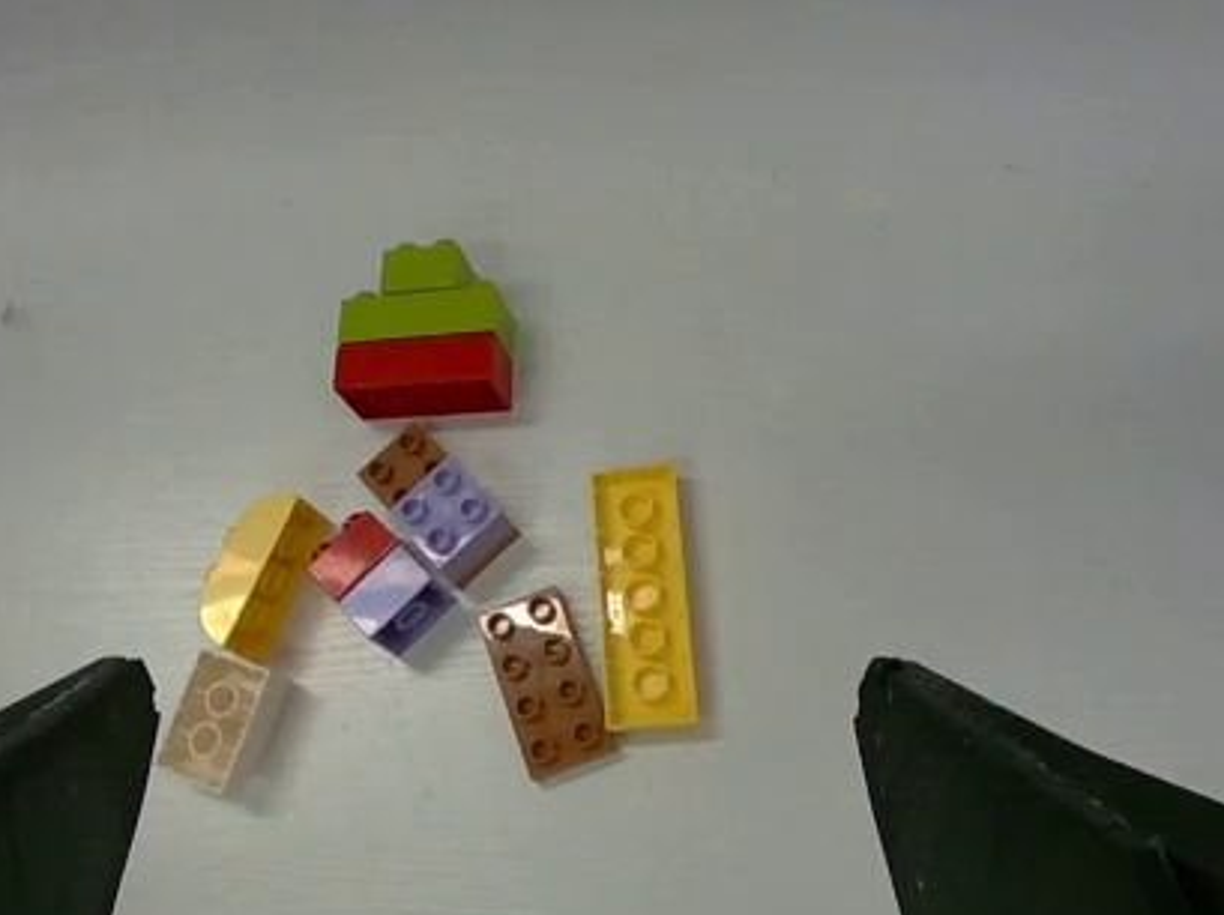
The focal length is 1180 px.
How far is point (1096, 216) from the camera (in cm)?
42.7
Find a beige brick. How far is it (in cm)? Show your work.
Position in the image: (219, 713)
Endpoints: (196, 784), (250, 660)
Span in the image = √((250 - 196)² + (784 - 660)²) = 135 px
Physical span ≈ 4.8 cm
Depth = focal length · physical span / span in the image = 1180 · 4.8 / 135 = 42.0 cm
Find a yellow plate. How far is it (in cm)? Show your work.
Position in the image: (647, 593)
Endpoints: (637, 468), (655, 731)
Span in the image = √((655 - 637)² + (731 - 468)²) = 264 px
Physical span ≈ 9.6 cm
Depth = focal length · physical span / span in the image = 1180 · 9.6 / 264 = 42.9 cm
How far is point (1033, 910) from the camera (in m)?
0.098
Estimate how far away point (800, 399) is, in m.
0.434
